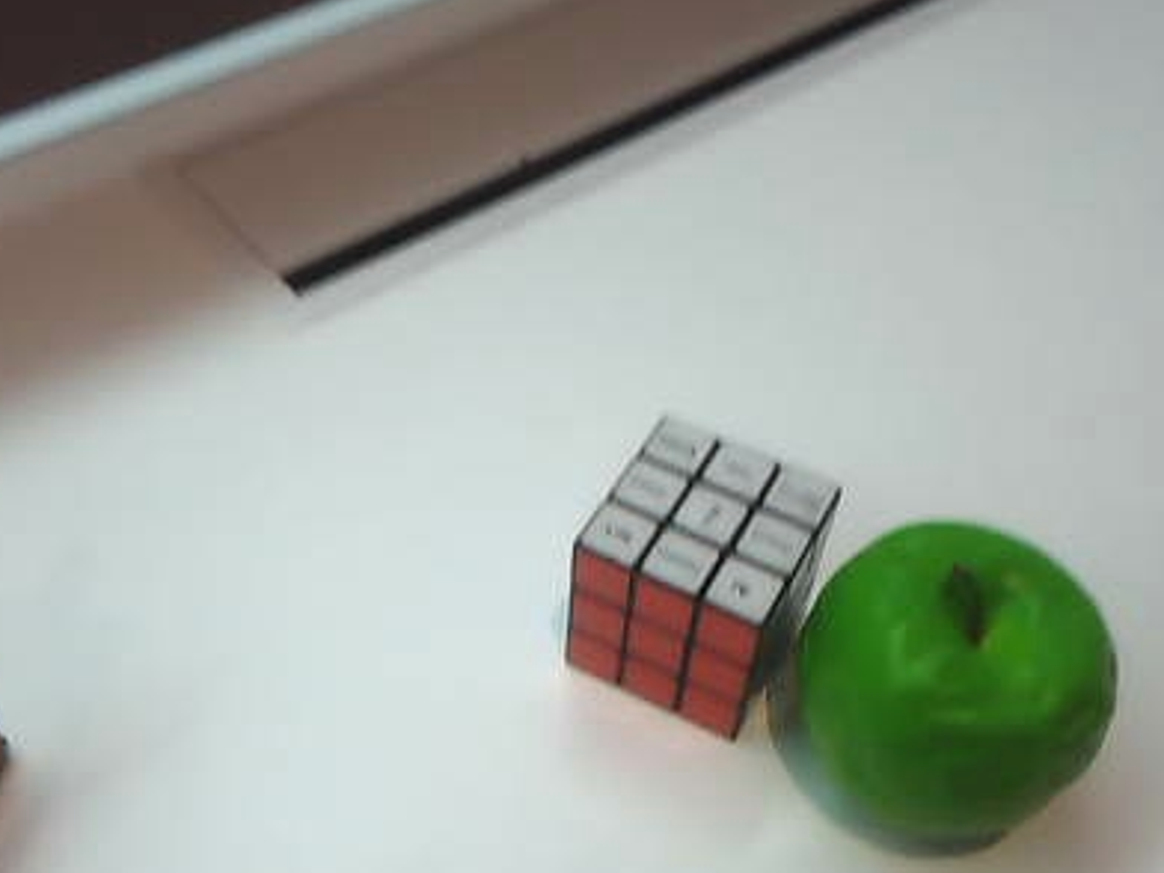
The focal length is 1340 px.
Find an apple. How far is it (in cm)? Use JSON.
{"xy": [957, 669], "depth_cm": 33.0}
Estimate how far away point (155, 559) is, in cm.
42.9
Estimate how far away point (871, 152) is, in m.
0.57
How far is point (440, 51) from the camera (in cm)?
60.4
